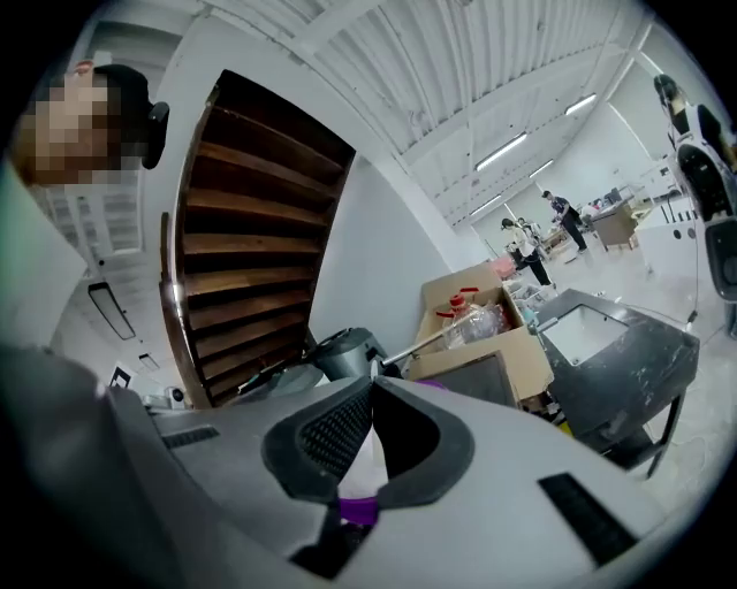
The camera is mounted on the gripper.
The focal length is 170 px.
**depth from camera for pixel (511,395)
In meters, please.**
I'd say 0.243 m.

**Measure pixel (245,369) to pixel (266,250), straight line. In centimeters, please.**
The distance is about 132.7 cm.

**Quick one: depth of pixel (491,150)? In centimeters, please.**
About 224.2 cm from the camera.

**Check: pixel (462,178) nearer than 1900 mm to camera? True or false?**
false

